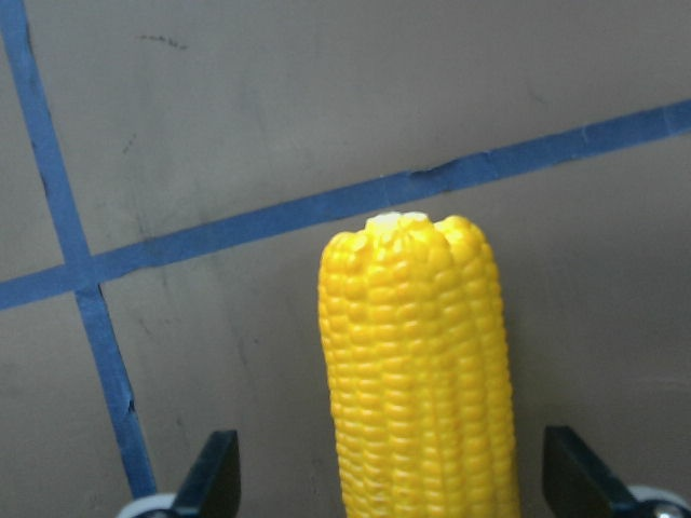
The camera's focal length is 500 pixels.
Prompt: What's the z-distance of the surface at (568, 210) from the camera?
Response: Looking through the camera, the surface at (568, 210) is about 6.3 inches away.

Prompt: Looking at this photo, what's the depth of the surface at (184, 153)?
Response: In camera coordinates, the surface at (184, 153) has a depth of 6.7 inches.

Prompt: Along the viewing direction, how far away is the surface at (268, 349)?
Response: The depth at the surface at (268, 349) is 6.8 inches.

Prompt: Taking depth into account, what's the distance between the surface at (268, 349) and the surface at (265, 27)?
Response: The actual distance between the surface at (268, 349) and the surface at (265, 27) is close to 4.3 inches.

